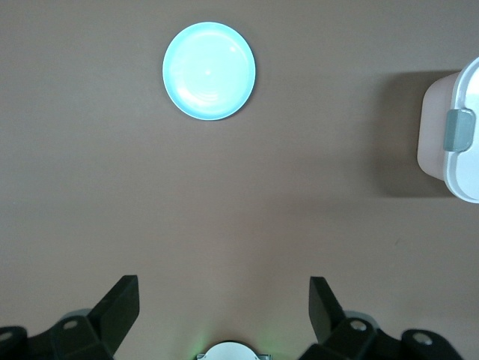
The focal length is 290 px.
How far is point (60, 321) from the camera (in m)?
0.10
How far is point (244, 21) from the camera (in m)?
0.57
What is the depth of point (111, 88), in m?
0.60
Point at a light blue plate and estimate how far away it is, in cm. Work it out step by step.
Pixel: (208, 61)
Endpoints: (208, 22), (208, 119)
Size in pixels = 119 - 22 = 97 px
Real size ≈ 18.4 cm
Depth = focal length * real size / size in pixels = 290 * 18.4 / 97 = 55.0 cm
